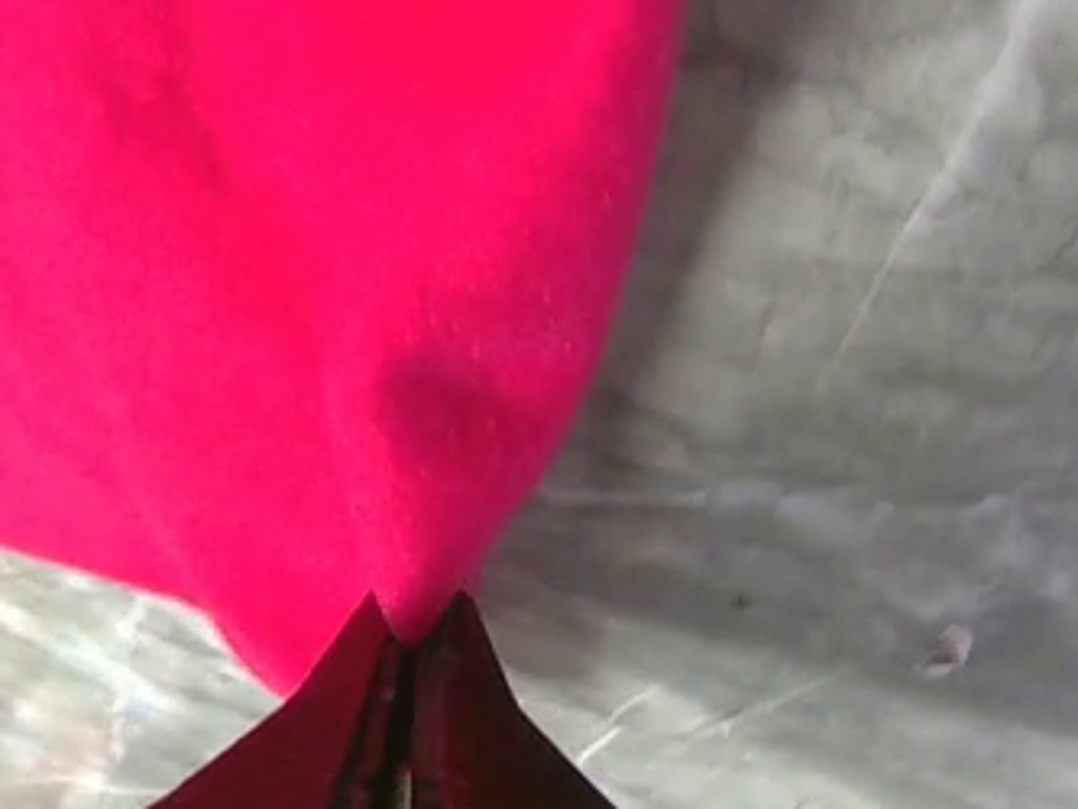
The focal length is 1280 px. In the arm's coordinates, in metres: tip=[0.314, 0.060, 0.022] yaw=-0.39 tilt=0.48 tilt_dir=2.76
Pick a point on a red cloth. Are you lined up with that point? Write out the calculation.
Red cloth: pixel (114, 111)
Spot straight below the gripper: (459, 558)
Gap right in the image ≈ -0.034 m
Gap up in the image ≈ 0.055 m
Image right, in the arm's axes = (cos(yaw), sin(yaw)) = (cos(-0.39), sin(-0.39)) = (0.925, -0.380)
Image up, in the arm's axes = (-sin(yaw), cos(yaw)) = (0.380, 0.925)
Move = gap right · image right + gap up · image up = -0.034 · (0.925, -0.380) + 0.055 · (0.380, 0.925) = (-0.011, 0.064) m
Goal = tip + move = (0.314, 0.060) + (-0.011, 0.064) = (0.303, 0.124) m
Length of the move = √((-0.011)² + 0.064²) = 0.065 m
Lined up (within 0.02 m)? 0.065 ≥ 0.02, so no
